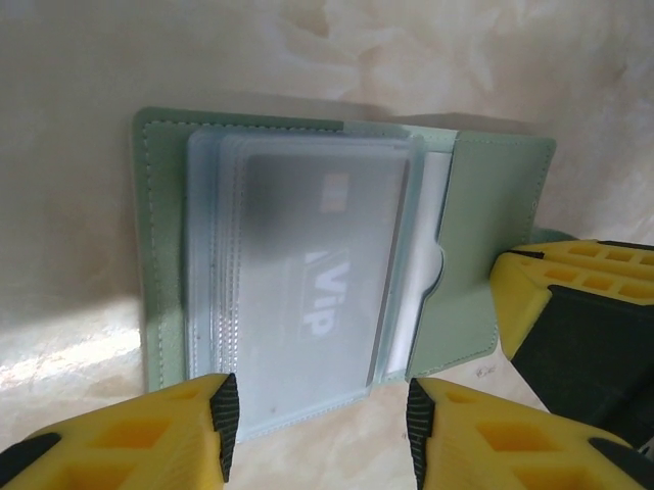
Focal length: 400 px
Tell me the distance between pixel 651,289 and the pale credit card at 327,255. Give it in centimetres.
10.4 cm

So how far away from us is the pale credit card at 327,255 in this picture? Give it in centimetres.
12.1 cm

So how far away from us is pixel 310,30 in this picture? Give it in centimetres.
10.6 cm

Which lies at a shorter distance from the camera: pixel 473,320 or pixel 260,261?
pixel 260,261

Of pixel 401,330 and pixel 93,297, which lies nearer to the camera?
pixel 93,297

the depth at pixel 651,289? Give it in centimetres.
12.7 cm

